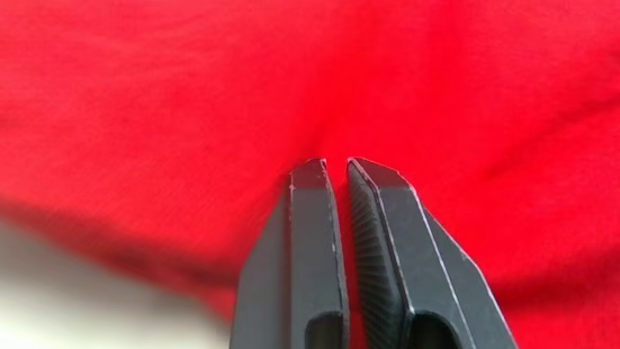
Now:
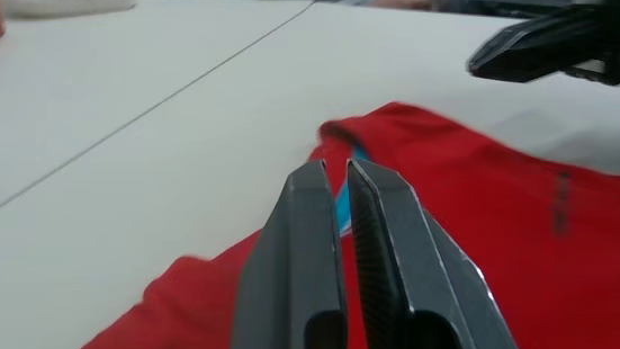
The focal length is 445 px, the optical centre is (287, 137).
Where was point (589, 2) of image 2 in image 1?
out of view
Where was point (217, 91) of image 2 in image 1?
out of view
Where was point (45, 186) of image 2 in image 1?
out of view
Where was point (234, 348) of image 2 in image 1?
on the gripper
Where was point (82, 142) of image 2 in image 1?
out of view
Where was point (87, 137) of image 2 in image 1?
out of view
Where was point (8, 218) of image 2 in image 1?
out of view
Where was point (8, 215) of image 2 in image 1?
out of view
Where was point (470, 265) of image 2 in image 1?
on the gripper
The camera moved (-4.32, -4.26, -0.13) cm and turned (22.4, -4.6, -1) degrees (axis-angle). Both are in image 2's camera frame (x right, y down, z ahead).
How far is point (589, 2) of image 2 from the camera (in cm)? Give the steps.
Match in image 1: out of view, so can't triangulate
Estimated depth ≈ 24.8 cm
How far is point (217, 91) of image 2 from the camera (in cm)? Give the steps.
Match in image 1: out of view, so can't triangulate
Estimated depth ≈ 37.0 cm
